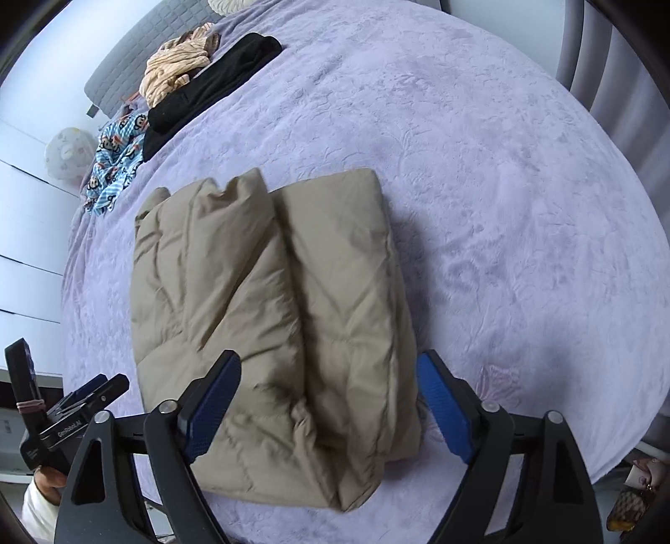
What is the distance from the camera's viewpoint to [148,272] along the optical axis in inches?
7.76

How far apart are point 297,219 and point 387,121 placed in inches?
8.07

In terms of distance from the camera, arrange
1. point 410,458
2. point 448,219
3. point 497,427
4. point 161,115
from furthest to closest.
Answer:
point 161,115, point 448,219, point 410,458, point 497,427

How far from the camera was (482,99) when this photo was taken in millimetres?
218

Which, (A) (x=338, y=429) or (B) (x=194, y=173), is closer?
(A) (x=338, y=429)

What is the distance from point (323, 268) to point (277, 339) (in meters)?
0.052

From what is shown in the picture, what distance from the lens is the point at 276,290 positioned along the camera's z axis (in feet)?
0.518

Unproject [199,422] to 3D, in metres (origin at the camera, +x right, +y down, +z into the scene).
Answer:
(-0.042, 0.045, 0.067)

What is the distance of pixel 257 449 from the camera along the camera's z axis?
0.437ft

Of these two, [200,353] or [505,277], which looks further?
[505,277]

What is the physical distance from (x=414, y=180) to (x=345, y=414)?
222mm

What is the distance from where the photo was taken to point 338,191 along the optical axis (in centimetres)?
16.8

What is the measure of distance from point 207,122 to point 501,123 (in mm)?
561

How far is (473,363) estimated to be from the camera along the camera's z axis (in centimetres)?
17.7

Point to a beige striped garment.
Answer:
[180,62]

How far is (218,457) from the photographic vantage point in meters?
0.138

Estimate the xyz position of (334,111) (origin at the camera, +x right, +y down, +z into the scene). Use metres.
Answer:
(0.009, -0.248, 0.304)

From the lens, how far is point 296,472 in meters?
0.124
